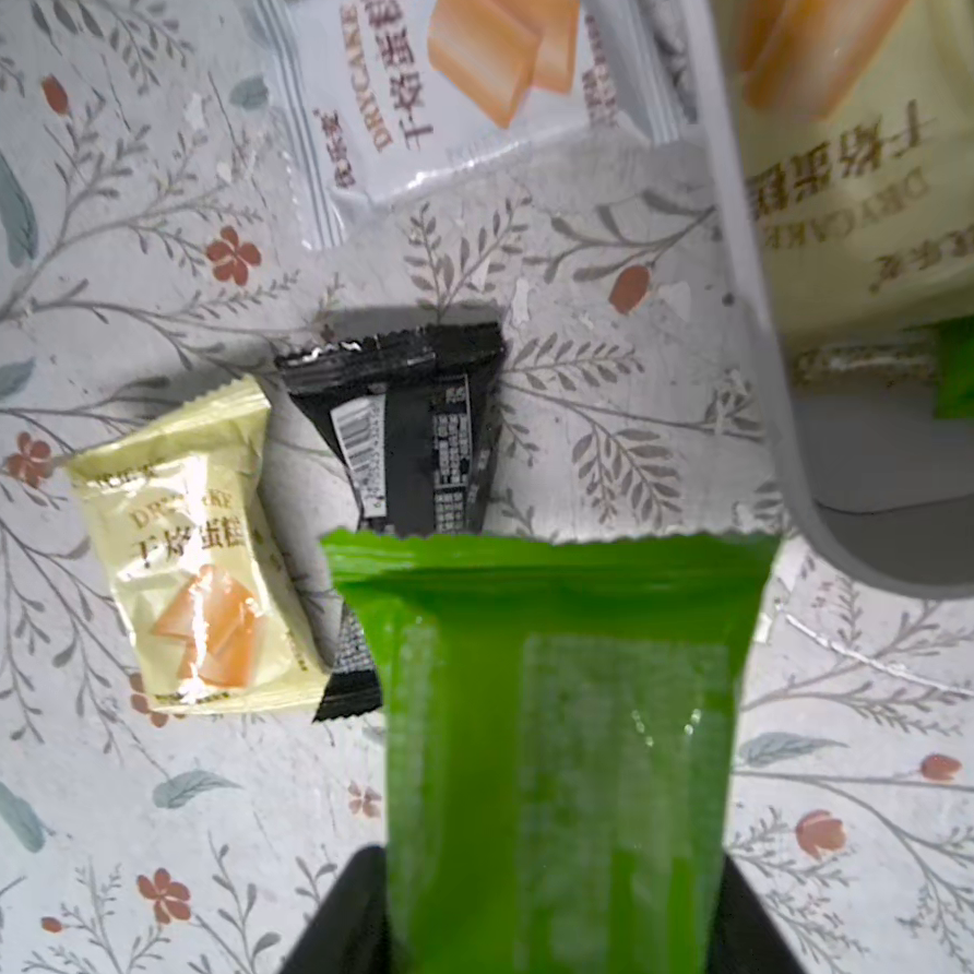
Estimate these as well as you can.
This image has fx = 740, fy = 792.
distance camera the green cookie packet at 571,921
About 67 mm from the camera.
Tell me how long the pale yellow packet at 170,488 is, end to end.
75 mm.
